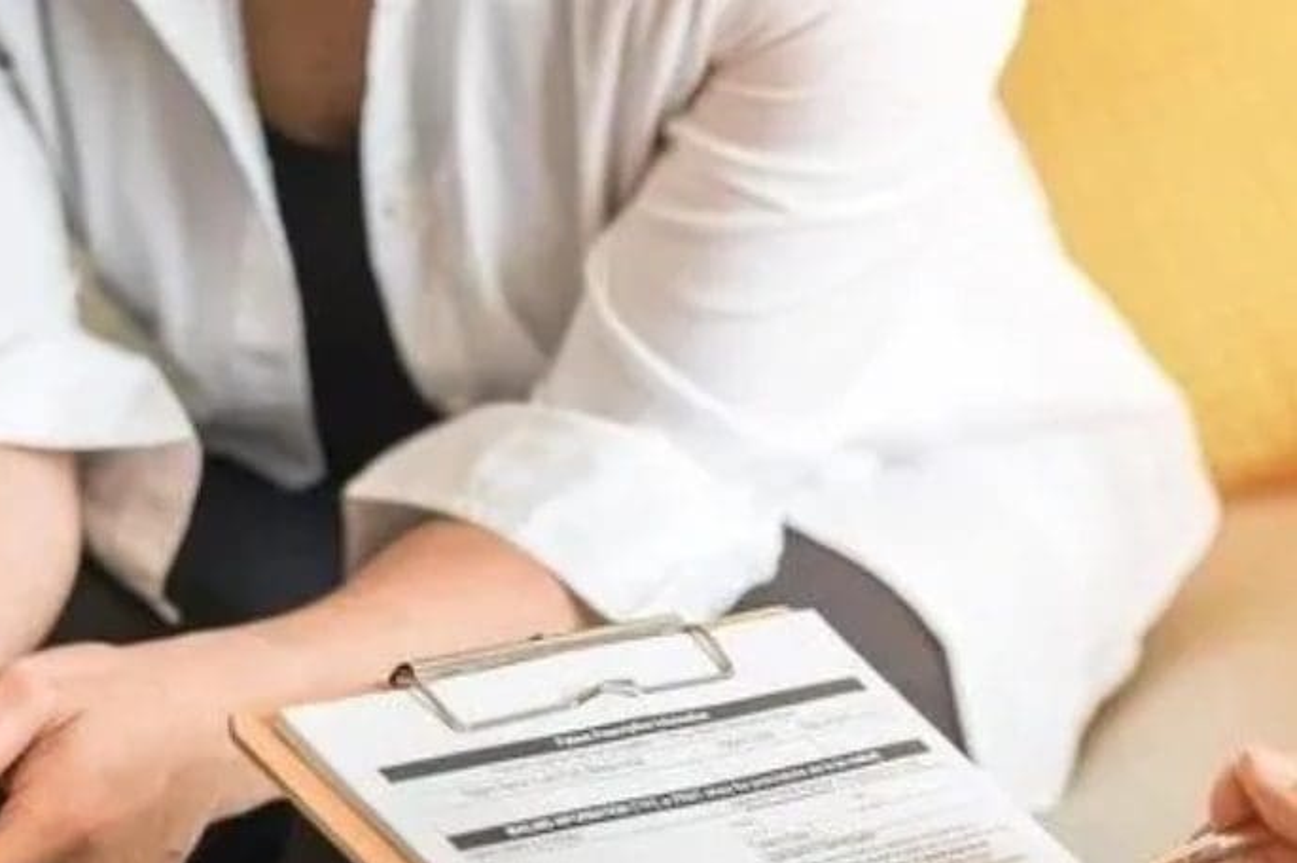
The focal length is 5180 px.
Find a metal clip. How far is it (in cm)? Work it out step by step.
Pixel: (559, 646)
Endpoints: (396, 687), (722, 650)
Apparent size = sqrt((722 - 396)^2 + (687 - 650)^2) = 328 px
Physical size: about 9.5 cm
Depth = focal length * physical size / apparent size = 5180 * 9.5 / 328 = 150.0 cm
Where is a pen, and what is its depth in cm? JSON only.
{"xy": [1207, 852], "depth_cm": 136.5}
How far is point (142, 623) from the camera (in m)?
1.754
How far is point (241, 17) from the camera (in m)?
1.720
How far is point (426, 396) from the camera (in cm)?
177.4
